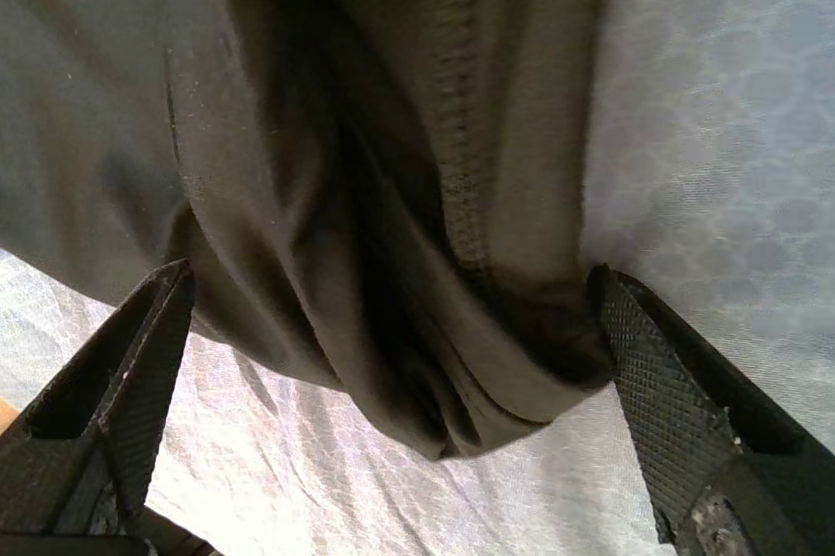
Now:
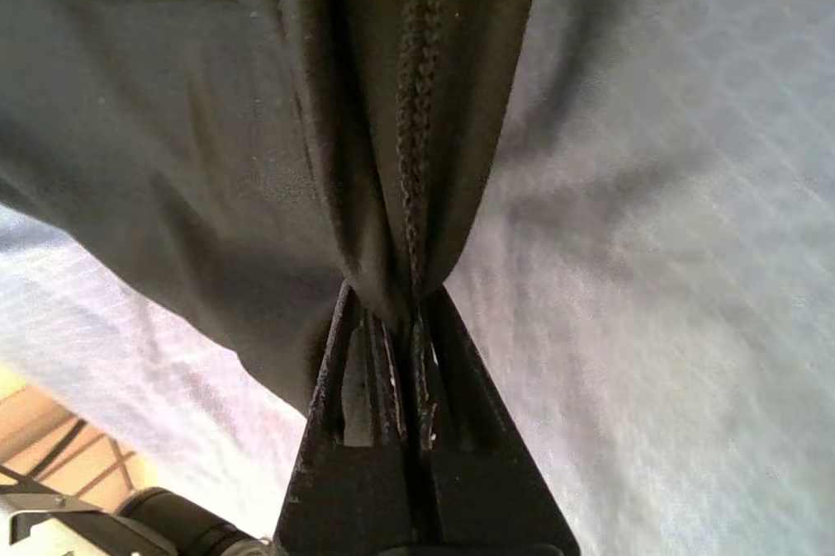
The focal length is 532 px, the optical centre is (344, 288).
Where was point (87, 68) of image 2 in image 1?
out of view
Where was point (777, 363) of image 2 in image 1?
hidden
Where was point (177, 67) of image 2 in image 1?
[74, 66]
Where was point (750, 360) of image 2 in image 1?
hidden
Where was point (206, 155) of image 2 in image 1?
[115, 169]
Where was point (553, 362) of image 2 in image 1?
hidden
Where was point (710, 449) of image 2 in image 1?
hidden
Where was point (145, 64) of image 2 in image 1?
[41, 62]
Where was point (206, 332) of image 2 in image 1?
hidden
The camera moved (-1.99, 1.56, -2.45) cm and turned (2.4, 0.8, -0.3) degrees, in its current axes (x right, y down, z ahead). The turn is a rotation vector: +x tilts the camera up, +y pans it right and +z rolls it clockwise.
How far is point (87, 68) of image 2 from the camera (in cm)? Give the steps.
In image 1: out of view, so can't triangulate
Estimated depth ≈ 17.9 cm
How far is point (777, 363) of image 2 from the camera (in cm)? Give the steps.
In image 1: hidden, so can't triangulate
Estimated depth ≈ 12.0 cm
